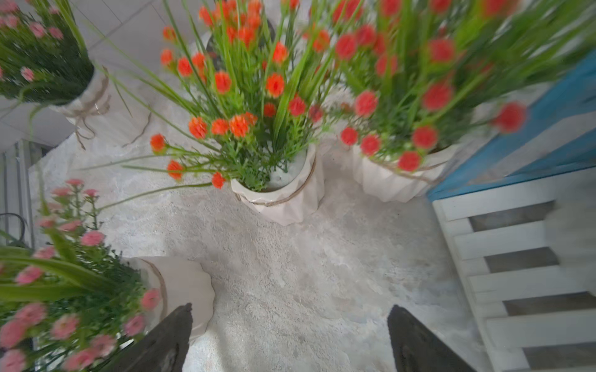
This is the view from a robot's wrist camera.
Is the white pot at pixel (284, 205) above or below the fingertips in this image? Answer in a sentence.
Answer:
In the image, the white pot at pixel (284, 205) is above the fingertips.
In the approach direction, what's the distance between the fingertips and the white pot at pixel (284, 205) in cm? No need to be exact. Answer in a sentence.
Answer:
That'd be 10 cm.
